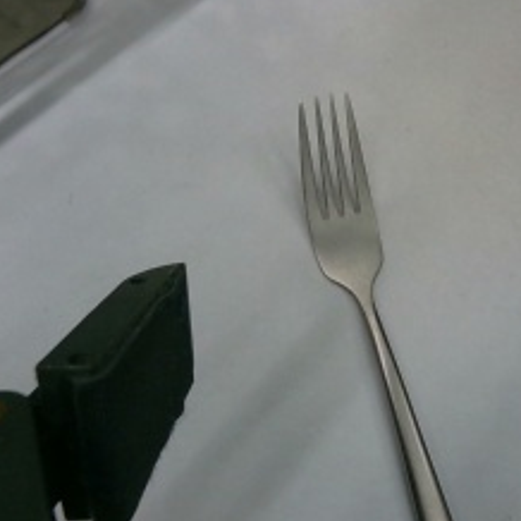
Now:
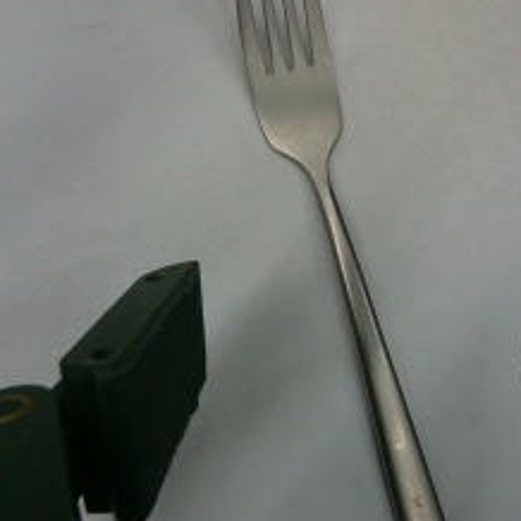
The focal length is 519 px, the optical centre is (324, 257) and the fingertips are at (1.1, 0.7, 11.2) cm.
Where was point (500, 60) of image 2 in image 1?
[509, 206]
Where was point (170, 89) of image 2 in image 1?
[246, 232]
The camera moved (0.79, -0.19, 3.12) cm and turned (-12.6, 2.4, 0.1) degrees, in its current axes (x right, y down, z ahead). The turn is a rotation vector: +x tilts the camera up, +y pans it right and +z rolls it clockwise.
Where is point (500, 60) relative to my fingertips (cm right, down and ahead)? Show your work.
Same point in image 1: (509, 206)
Lens distortion: small
Corrected for the turn = (509, 206) rotated by (12.6, -2.4, -0.1) degrees = (493, 88)
Disparity in y = 88 - 60 = 28 px
Pixels from centre = 88 - 257 = -169 px
Depth = (focal length · move down - pixels from centre · move ahead) / disparity = (519 · (-0.19) - (-169) · 3.12) / 28 = (-98.61 - (-527.28)) / 28 = 428.67 / 28 = 15.3 cm
Right of the camera = (x - centre x) · depth / focal length = (500 - 324) · 15.3 / 519 = 5.2 cm
Down from the camera = (y - centre y) · depth / focal length = (60 - 257) · 15.3 / 519 = -5.8 cm
From the fingertips = (right, down, depth) - fingertips = (5.2, -5.8, 15.3) - (1.1, 0.7, 11.2) = (4.1, -6.5, 4.1) cm
Is that point where the fingertips would close? no
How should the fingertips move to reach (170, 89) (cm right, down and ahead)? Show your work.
Same point in image 1: (246, 232)
Lens distortion: small
Corrected for the turn = (246, 232) rotated by (12.6, -2.4, -0.1) degrees = (220, 114)
Disparity in x = 220 - 170 = 50 px
Pixels from centre = 220 - 324 = -104 px
Depth = (focal length · move right - pixels from centre · move ahead) / disparity = (519 · 0.79 - (-104) · 3.12) / 50 = (410.01 - (-324.48)) / 50 = 734.49 / 50 = 14.7 cm
Right of the camera = (x - centre x) · depth / focal length = (170 - 324) · 14.7 / 519 = -4.4 cm
Down from the camera = (y - centre y) · depth / focal length = (89 - 257) · 14.7 / 519 = -4.8 cm
From the fingertips = (right, down, depth) - fingertips = (-4.4, -4.8, 14.7) - (1.1, 0.7, 11.2) = (-5.5, -5.5, 3.5) cm
Is that point where the fingertips would close? no
